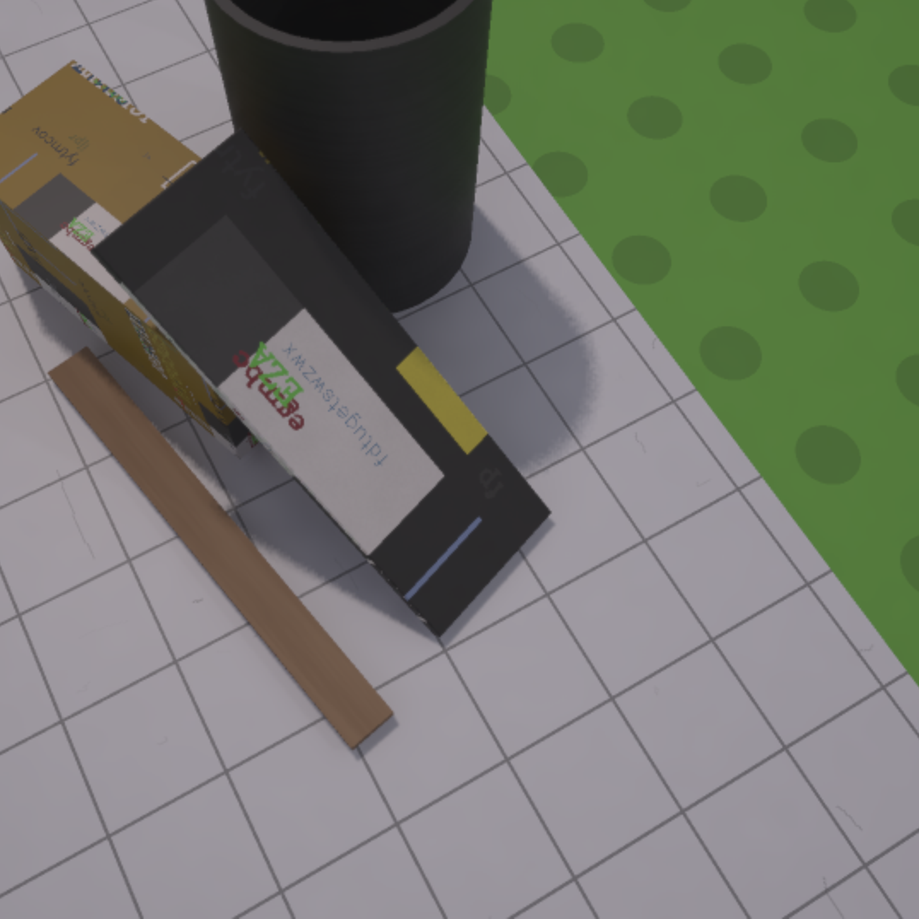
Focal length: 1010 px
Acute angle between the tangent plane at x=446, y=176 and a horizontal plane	90 deg
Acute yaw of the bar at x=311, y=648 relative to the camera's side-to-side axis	48 deg
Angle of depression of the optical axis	66 deg
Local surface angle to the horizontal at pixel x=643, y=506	0 deg
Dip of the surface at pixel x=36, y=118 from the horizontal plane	0 deg
